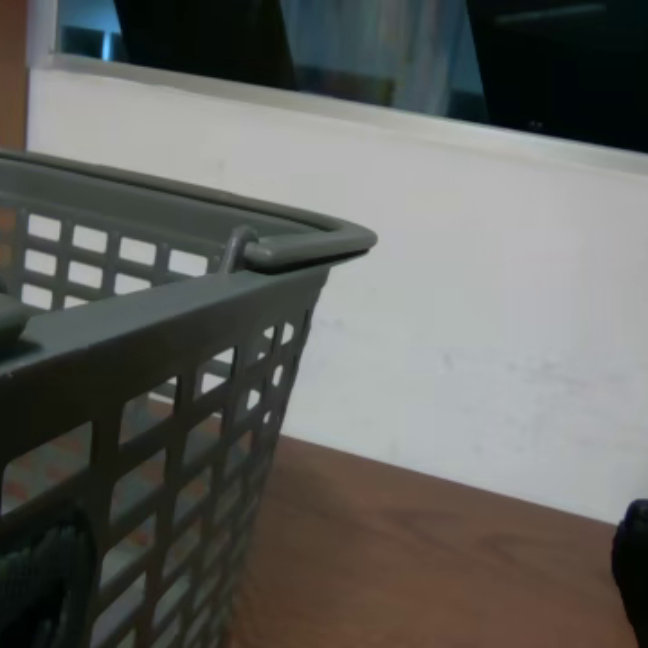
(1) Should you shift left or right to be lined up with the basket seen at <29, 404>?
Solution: left
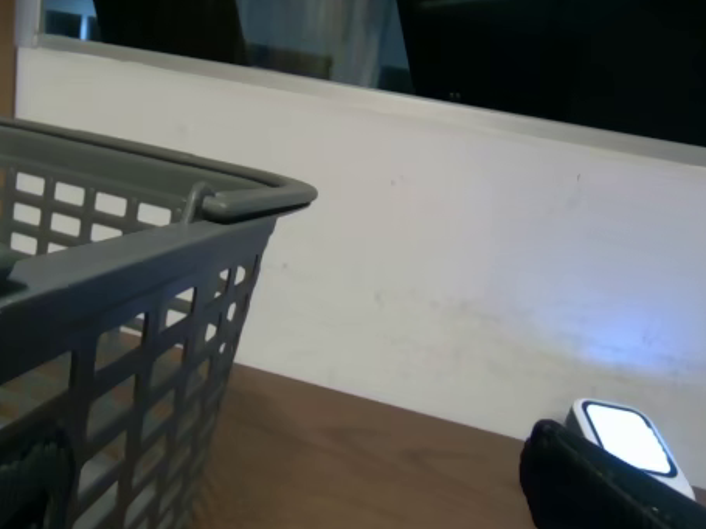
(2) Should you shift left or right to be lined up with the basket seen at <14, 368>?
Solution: left
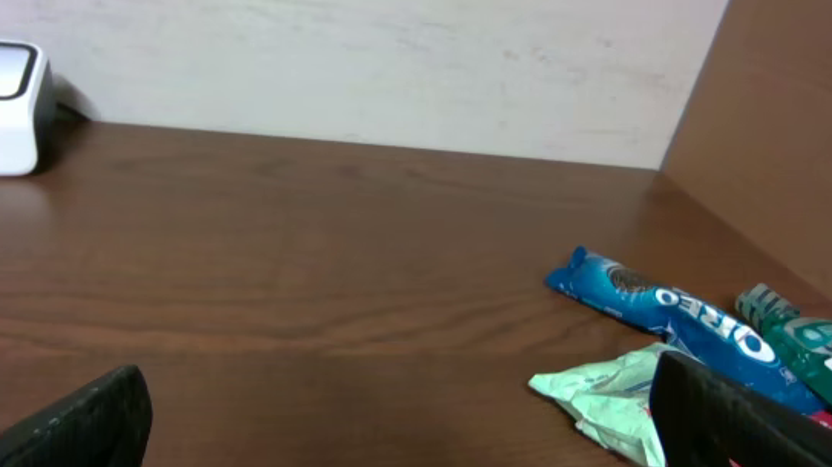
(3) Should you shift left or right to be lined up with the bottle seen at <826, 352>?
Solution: right
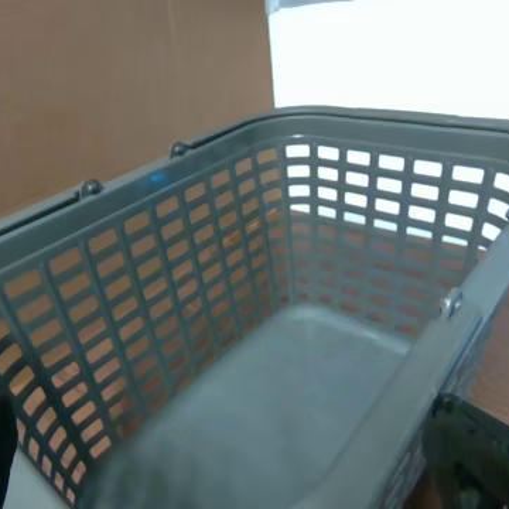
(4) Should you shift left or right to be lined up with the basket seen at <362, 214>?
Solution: right
